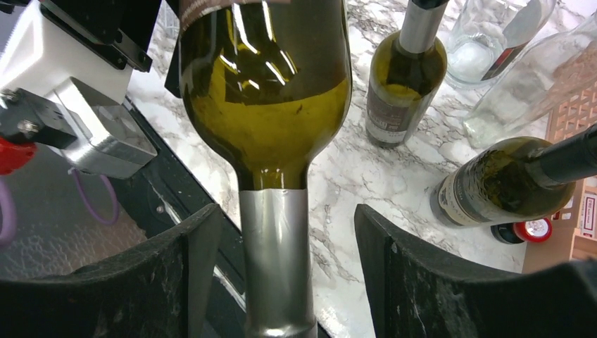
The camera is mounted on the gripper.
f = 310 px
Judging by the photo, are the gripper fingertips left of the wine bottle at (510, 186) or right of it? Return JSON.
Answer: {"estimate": "left"}
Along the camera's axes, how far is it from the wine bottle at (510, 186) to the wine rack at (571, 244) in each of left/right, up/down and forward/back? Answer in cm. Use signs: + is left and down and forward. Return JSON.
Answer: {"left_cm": -13, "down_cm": 7, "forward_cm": 8}
